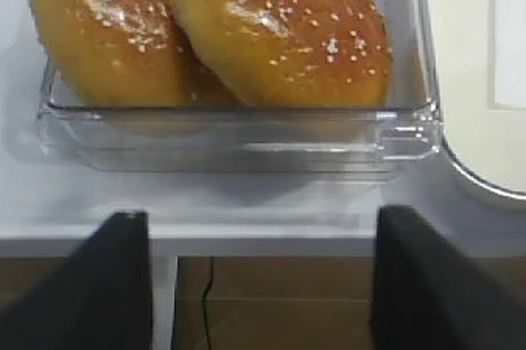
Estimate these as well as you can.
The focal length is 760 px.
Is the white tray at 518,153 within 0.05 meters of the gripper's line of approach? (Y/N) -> N
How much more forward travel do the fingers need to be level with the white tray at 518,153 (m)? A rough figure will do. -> 0.16
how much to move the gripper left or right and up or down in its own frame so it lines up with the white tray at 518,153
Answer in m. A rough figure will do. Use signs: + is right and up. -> [0.10, -0.05]
